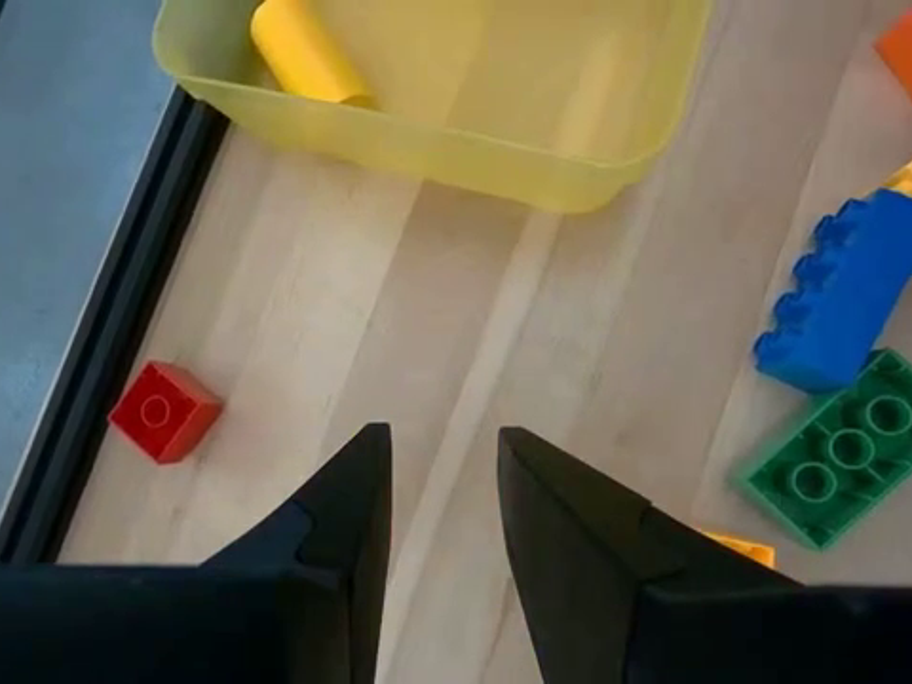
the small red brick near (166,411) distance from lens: 257 mm
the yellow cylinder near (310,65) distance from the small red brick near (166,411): 155 mm
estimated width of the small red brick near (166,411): 37 mm
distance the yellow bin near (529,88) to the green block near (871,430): 179 mm
